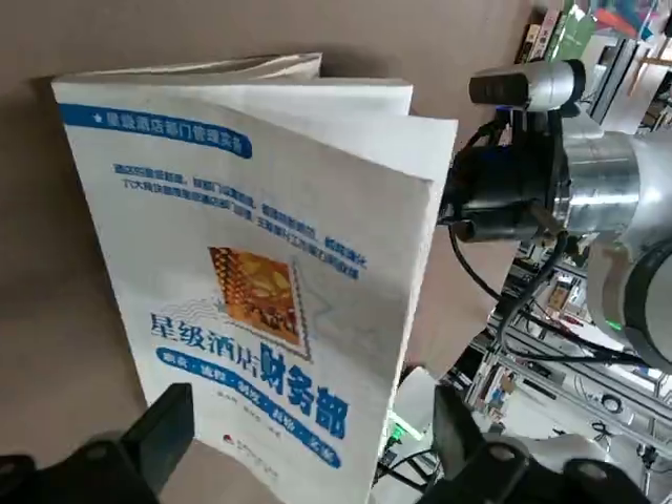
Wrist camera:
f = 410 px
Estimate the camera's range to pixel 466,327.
113.1 cm
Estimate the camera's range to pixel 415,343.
78.8 cm
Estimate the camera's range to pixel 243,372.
21.1 cm
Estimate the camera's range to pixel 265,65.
23.4 cm
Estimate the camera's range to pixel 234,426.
23.5 cm
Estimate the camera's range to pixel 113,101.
15.8 cm
